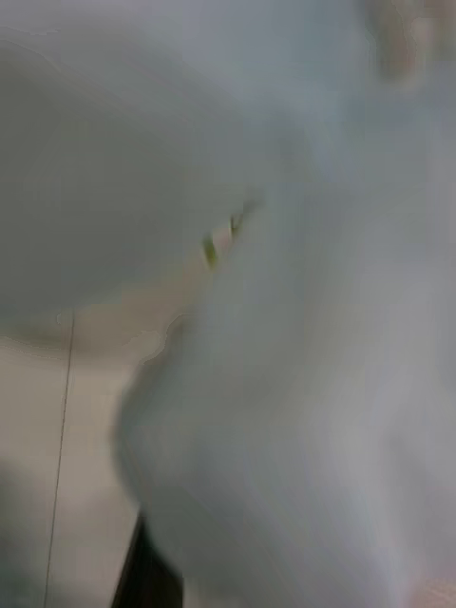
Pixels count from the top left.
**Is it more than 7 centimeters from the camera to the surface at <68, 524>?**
yes

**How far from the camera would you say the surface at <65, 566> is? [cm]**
10.5

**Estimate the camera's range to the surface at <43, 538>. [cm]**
10.6

